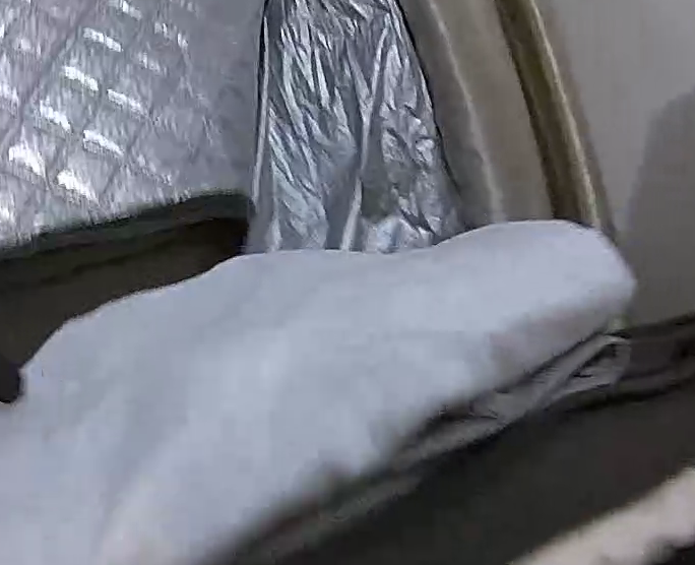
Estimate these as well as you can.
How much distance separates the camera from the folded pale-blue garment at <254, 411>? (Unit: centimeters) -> Approximately 22 cm.
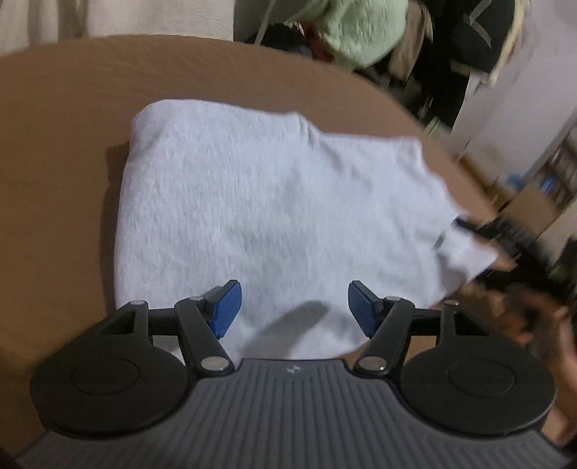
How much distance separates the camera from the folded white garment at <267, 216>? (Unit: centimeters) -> Approximately 19 cm.
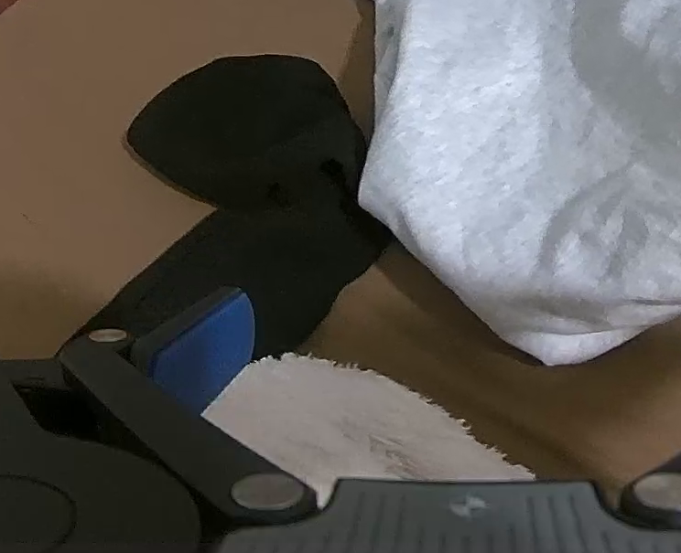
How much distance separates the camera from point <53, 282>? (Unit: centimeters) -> Approximately 39 cm.
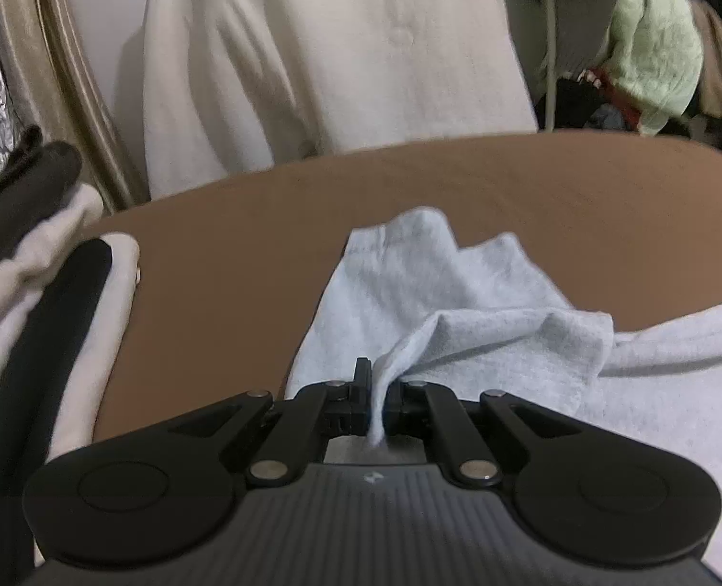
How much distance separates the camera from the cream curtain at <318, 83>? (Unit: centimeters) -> Approximately 52 cm.
